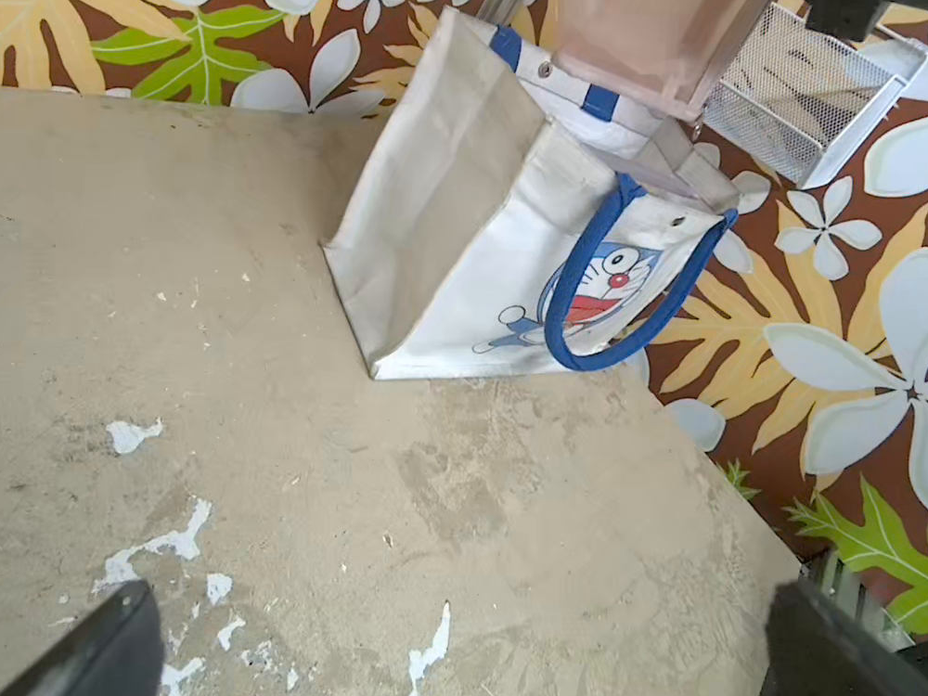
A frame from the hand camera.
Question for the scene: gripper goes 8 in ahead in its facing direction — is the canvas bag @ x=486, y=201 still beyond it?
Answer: yes
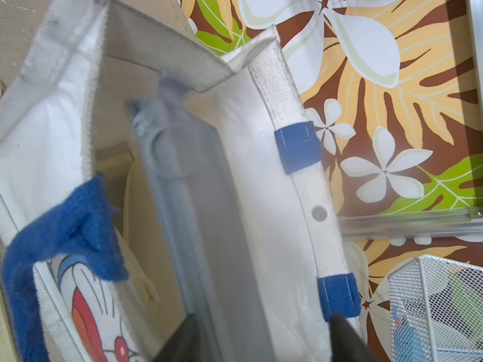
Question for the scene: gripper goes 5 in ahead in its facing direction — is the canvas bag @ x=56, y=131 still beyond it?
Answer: no
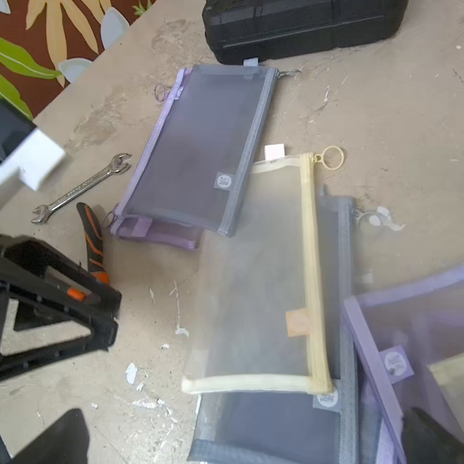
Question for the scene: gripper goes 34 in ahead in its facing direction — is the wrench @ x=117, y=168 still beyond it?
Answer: no
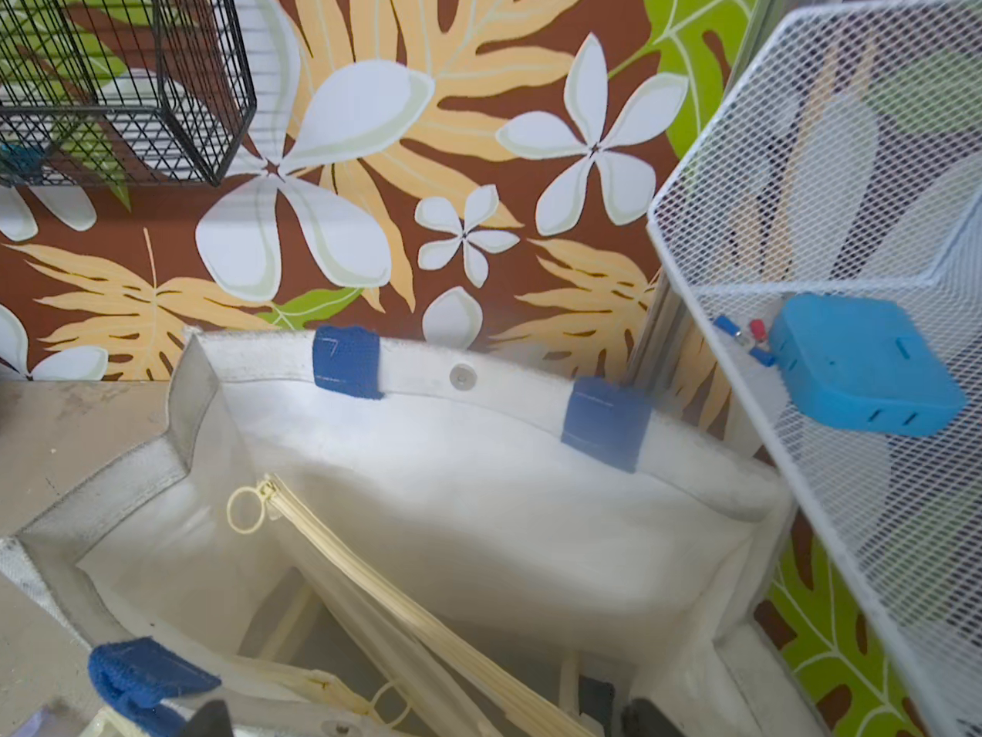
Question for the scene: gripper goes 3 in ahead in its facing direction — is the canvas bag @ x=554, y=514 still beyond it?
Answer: yes
